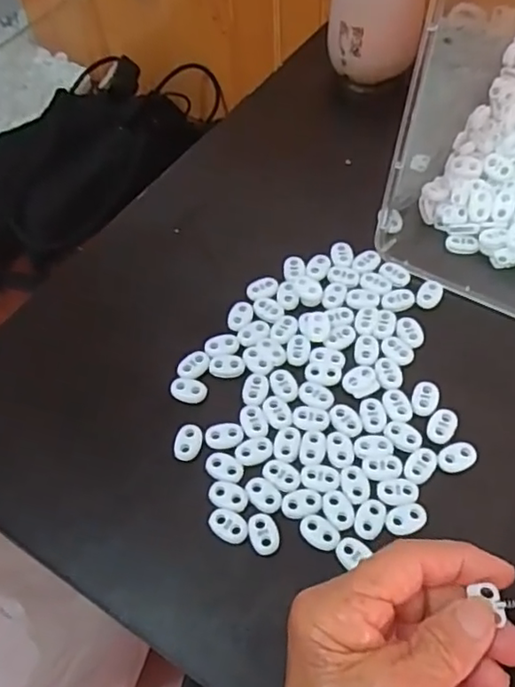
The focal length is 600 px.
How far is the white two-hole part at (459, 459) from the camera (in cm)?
34.0
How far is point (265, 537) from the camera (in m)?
0.319
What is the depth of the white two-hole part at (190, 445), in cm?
35.1
